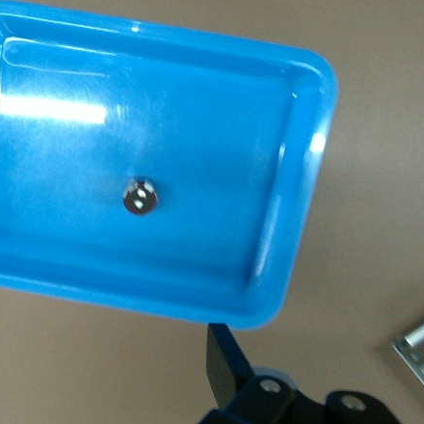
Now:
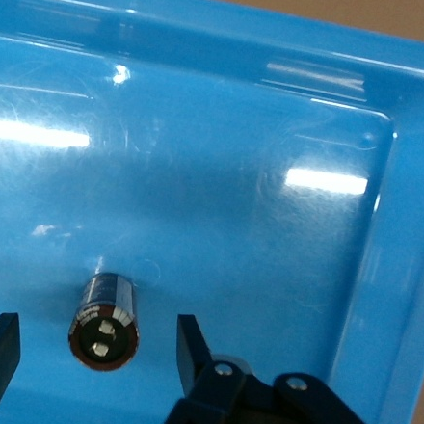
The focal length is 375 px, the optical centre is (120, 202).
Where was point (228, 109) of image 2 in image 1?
[203, 84]
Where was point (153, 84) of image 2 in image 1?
[162, 71]
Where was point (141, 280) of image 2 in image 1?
[157, 180]
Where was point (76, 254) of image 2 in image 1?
[122, 166]
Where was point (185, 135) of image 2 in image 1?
[180, 99]
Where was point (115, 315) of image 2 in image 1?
[145, 187]
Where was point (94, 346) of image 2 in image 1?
[136, 202]
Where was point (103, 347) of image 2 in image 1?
[140, 203]
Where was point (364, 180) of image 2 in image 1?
[279, 121]
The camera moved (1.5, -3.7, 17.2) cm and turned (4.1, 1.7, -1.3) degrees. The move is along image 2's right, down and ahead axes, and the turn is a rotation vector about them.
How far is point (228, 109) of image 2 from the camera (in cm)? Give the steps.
Same point in image 1: (203, 84)
Lens distortion: small
Corrected for the turn = (203, 84) rotated by (-4.1, -1.7, 1.3) degrees = (192, 115)
Parallax in x = 192 - 228 = -36 px
Pixels from centre = 192 - 120 = 72 px
Depth = (focal length * move right - pixels from centre * move ahead) / parallax = (375 * 1.5 - 72 * 17.2) / (-36) = (562.5 - 1238.4) / (-36) = -675.9 / (-36) = 18.8 cm
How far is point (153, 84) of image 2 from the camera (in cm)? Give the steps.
Same point in image 1: (162, 71)
Lens distortion: small
Corrected for the turn = (162, 71) rotated by (-4.1, -1.7, 1.3) degrees = (153, 102)
Parallax in y = 102 - 84 = 18 px
Pixels from centre = 102 - 202 = -100 px
Depth = (focal length * move down - pixels from centre * move ahead) / parallax = (375 * (-3.7) - (-100) * 17.2) / 18 = (-1387.5 - (-1720)) / 18 = 332.5 / 18 = 18.5 cm
